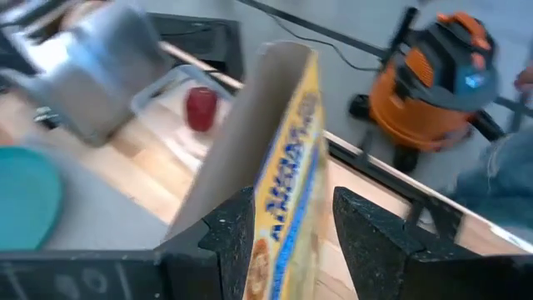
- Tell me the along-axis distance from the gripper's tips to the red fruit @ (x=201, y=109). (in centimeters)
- 38.7 centimeters.
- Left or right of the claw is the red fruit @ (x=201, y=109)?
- Left.
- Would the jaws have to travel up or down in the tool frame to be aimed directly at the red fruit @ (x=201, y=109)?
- Down.
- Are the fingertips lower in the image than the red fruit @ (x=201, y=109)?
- Yes.
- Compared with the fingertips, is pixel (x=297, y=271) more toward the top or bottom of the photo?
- Bottom.
